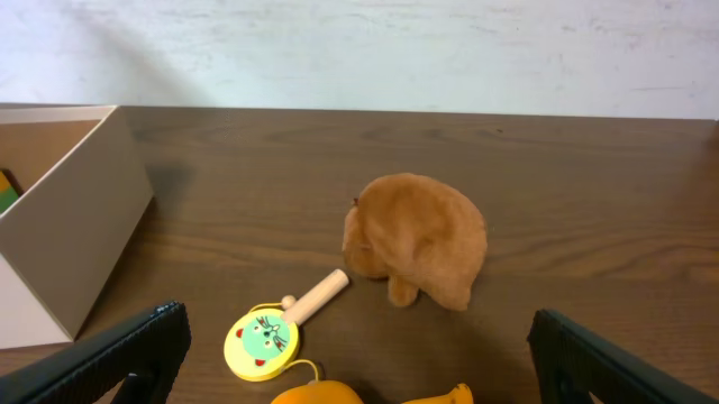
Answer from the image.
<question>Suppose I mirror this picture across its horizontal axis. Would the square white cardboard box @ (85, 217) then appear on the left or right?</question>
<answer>Left.</answer>
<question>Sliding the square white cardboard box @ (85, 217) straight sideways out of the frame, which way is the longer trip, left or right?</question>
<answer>Right.</answer>
